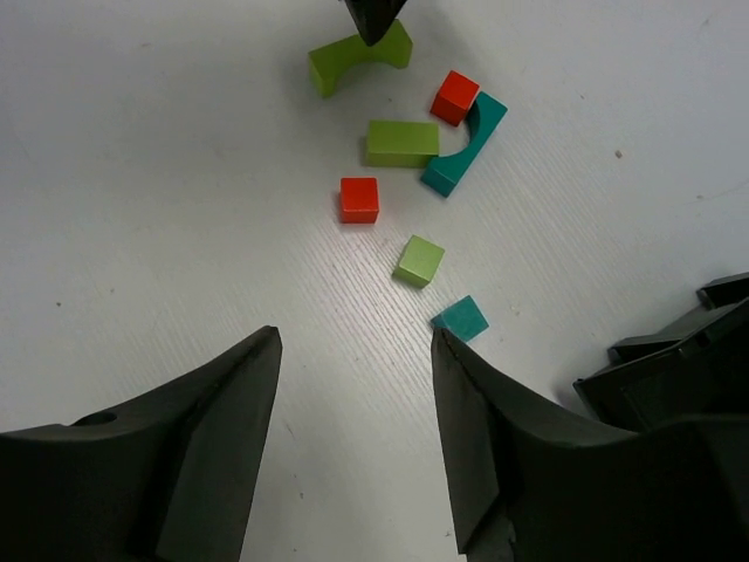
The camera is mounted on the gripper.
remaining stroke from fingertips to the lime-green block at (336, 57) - 25.5cm
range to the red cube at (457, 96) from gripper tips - 24.8cm
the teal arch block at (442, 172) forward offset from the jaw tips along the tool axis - 18.3cm
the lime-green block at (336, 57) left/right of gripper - Left
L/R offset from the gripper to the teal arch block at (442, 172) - 5.3cm to the right
